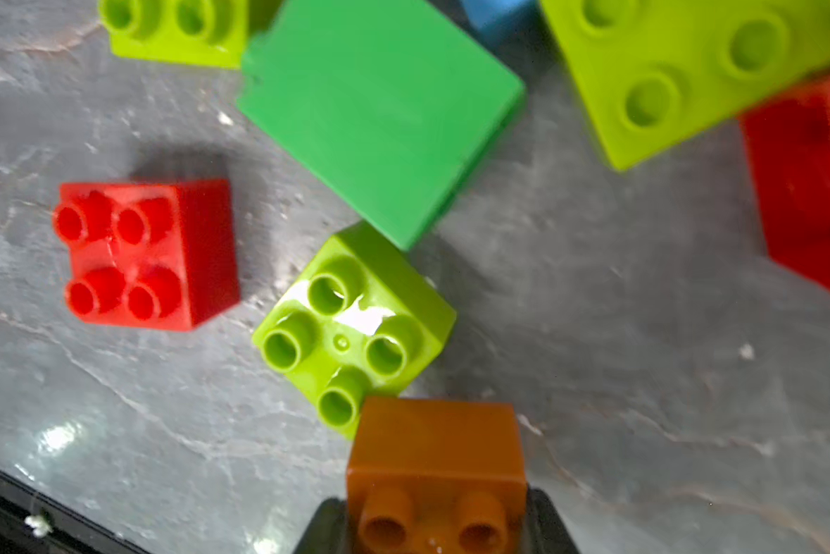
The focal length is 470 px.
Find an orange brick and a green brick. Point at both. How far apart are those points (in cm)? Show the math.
Orange brick: pixel (438, 488), depth ~ 8.2 cm
Green brick: pixel (376, 92), depth ~ 7.7 cm
Difference across the image ~ 6.3 cm
Depth difference = 8.2 - 7.7 = 0.5 cm
Distance = sqrt(difference across the image**2 + depth difference**2) = sqrt(6.3**2 + 0.5**2) = 6.3 cm
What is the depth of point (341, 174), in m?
0.080
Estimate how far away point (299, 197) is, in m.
0.117
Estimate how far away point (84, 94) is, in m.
0.124
